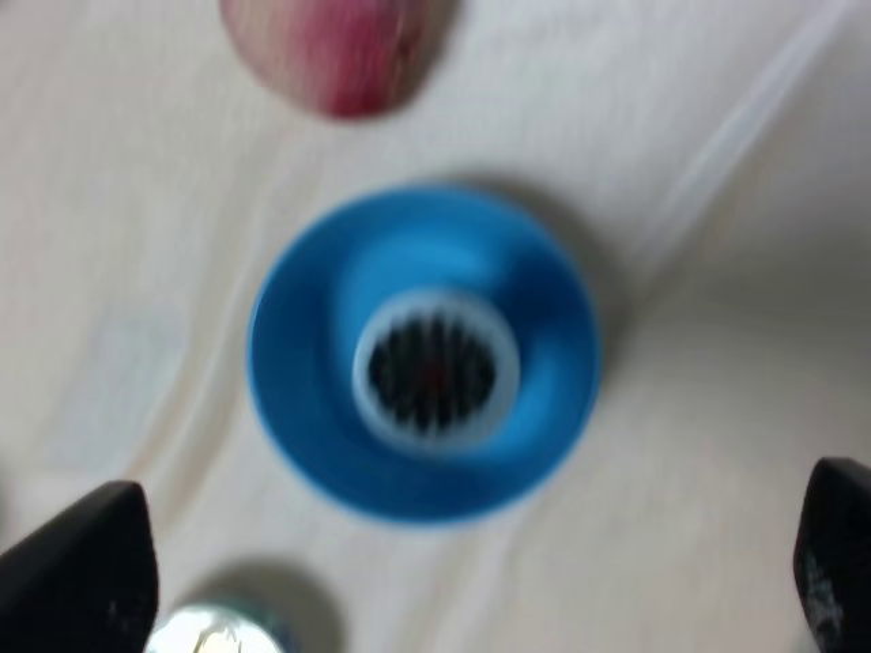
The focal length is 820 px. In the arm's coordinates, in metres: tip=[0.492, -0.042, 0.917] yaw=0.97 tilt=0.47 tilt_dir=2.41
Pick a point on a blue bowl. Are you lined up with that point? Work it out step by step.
Blue bowl: pixel (391, 244)
Going straight down, the gripper lands at: (416, 443)
Error right in the picture ≈ -0.009 m
Error up in the picture ≈ 0.074 m
Picture right, in the arm's axes = (cos(yaw), sin(yaw)) = (cos(0.97), sin(0.97)) = (0.565, 0.825)
Picture up, in the arm's axes = (-sin(yaw), cos(yaw)) = (-0.825, 0.565)
Move = error right × picture right + error up × picture up = -0.009 × (0.565, 0.825) + 0.074 × (-0.825, 0.565) = (-0.066, 0.034) m
Goal = tip + move = (0.492, -0.042) + (-0.066, 0.034) = (0.426, -0.008) m
Distance to move = √((-0.066)² + 0.034²) = 0.074 m
Lined up (within 0.02 m)? 0.074 ≥ 0.02, so no
